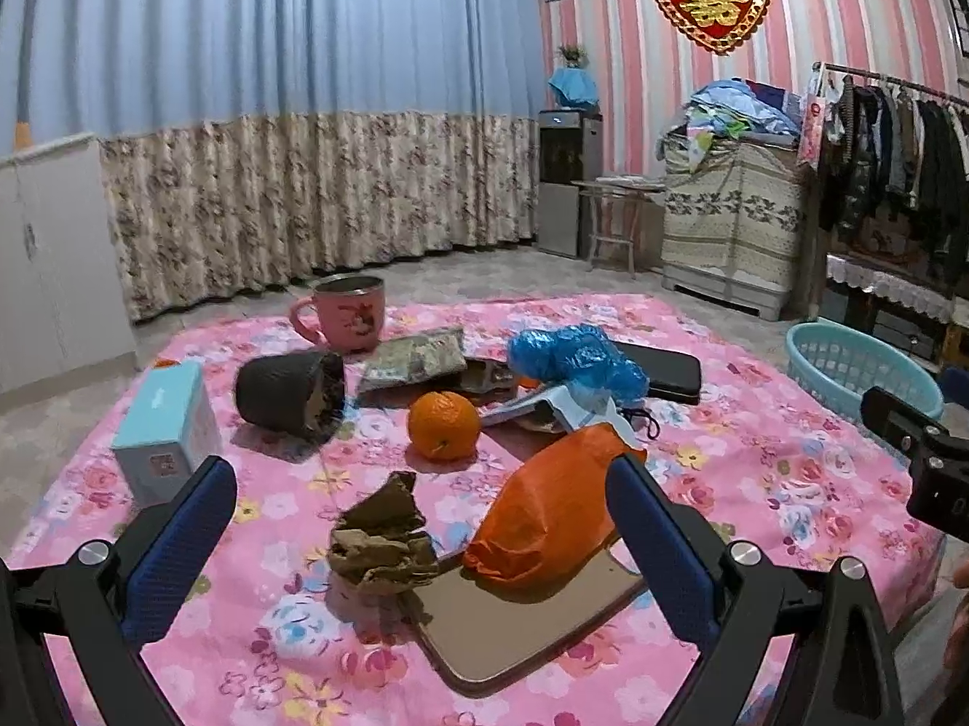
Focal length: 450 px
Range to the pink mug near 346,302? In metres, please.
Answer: 0.46 metres
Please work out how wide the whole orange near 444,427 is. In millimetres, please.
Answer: 51 millimetres
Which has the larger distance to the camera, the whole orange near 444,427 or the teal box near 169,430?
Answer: the whole orange
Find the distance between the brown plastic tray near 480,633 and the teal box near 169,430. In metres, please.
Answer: 0.20 metres
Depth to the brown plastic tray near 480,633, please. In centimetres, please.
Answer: 17 centimetres
